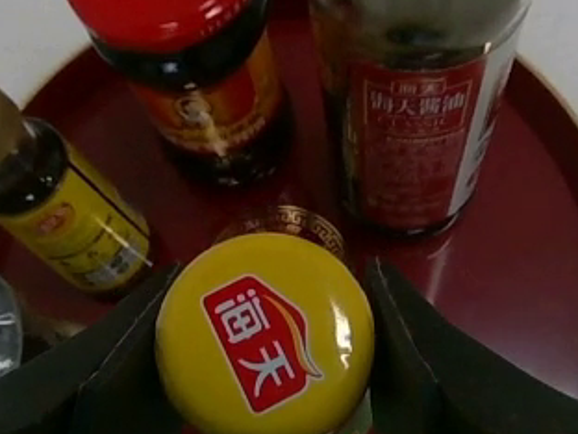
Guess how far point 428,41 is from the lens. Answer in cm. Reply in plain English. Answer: From the lens, point 428,41 is about 18.4 cm away.
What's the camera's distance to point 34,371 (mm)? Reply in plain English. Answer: The camera is separated from point 34,371 by 91 mm.
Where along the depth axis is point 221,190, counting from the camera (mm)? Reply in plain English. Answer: Seen from the camera, point 221,190 lies at a depth of 348 mm.
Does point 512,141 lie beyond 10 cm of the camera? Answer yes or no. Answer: yes
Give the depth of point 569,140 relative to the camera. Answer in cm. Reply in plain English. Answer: Point 569,140 lies at roughly 32.5 cm from the camera.
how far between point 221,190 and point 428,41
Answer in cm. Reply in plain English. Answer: Point 428,41 lies at a distance from point 221,190 of about 18.0 cm.
